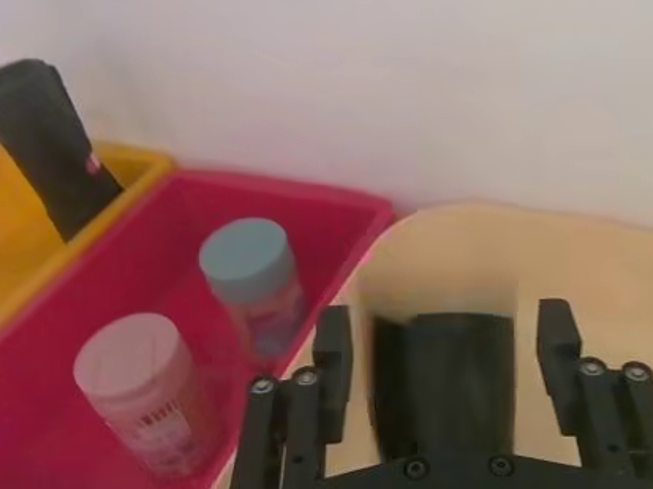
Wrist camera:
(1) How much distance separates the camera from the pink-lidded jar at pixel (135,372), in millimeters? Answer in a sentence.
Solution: I'd estimate 287 millimeters.
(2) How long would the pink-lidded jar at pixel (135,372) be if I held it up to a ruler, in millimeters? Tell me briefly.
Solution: Roughly 90 millimeters.
